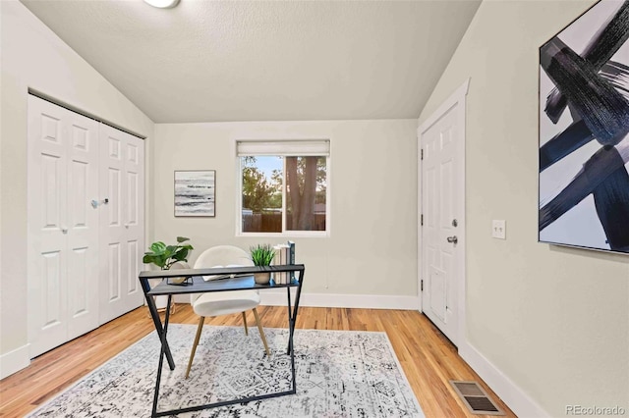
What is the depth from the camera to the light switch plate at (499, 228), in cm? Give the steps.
Edge pixels: (499, 219), (499, 239)
Real size across the line of sight ≈ 12.4 cm
Size in the image = 239 - 219 = 20 px
Focal length ≈ 270 px
Depth = focal length * real size / size in the image = 270 * 12.4 / 20 = 167.4 cm
